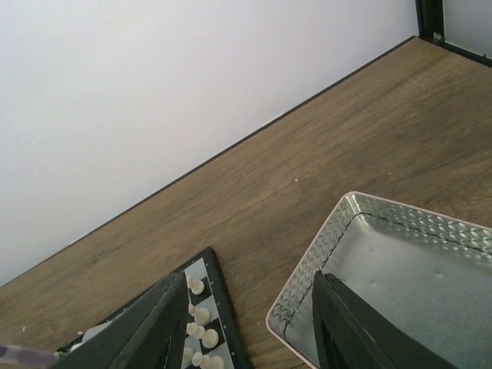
Determine the left-right offset of the pink tray @ (307, 265) from the fingertips. I need it in centimeters. Just the number. Positive means right.
6

how far forward must the claw go to be level with the pink tray @ (307, 265)
I need it in centimeters. Just the number.
18

